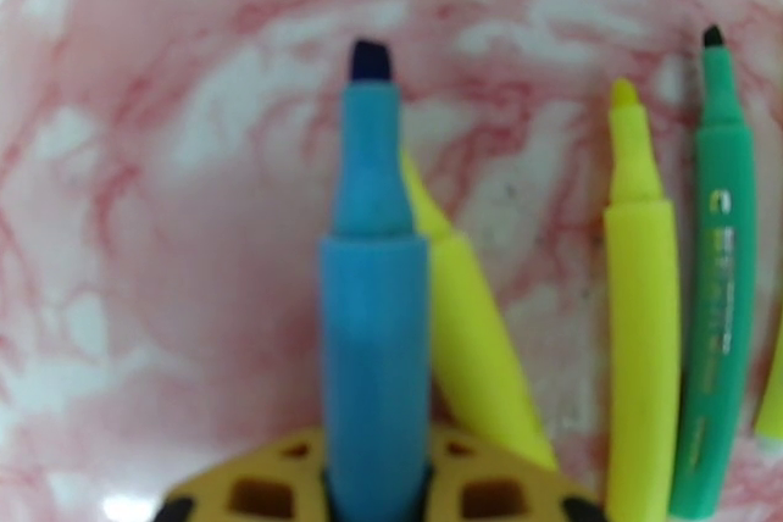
The vertical direction in the picture that takes the yellow pen at (479,350) to the blue pen at (373,253) is up.
Horizontally, the gripper falls on this side of the yellow pen at (479,350) in the photo: left
